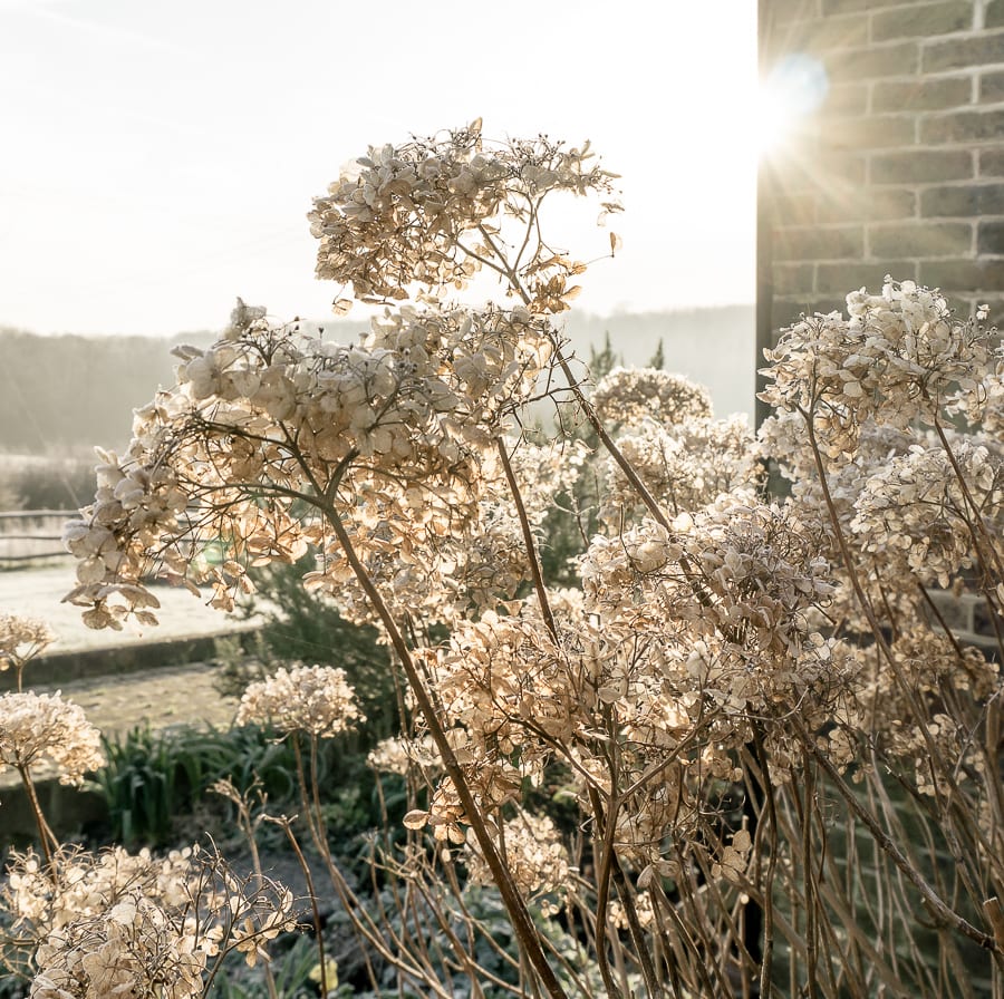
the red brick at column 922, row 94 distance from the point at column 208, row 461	6 ft.
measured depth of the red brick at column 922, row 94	10 ft.
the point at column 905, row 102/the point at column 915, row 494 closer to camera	The point at column 915, row 494.
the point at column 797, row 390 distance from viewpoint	7 ft.
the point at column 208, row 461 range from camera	5 ft.
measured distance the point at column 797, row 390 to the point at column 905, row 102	4 ft.
